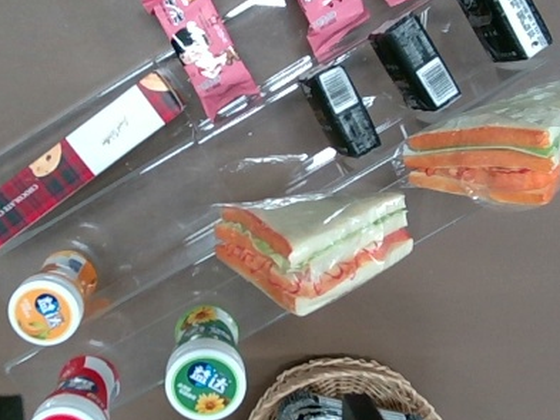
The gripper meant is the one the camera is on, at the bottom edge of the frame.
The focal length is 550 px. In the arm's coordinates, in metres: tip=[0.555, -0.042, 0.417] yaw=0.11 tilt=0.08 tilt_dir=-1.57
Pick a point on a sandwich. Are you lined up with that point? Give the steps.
Sandwich: at (307, 249)
Where the gripper would land: (218, 176)
Offset right in the picture ≈ 0.058 m
Offset up in the picture ≈ -0.007 m
Picture right, in the arm's axes = (cos(yaw), sin(yaw)) = (cos(0.11), sin(0.11)) = (0.994, 0.110)
Picture up, in the arm's axes = (-sin(yaw), cos(yaw)) = (-0.110, 0.994)
Move = offset right · picture right + offset up · picture up = 0.058 · (0.994, 0.110) + (-0.007) · (-0.110, 0.994) = (0.058, -0.001) m
Target = tip + move = (0.555, -0.042) + (0.058, -0.001) = (0.613, -0.043) m
Distance to move = √(0.058² + (-0.001)²) = 0.058 m
Lined up (within 0.02 m)? 0.058 ≥ 0.02, so no
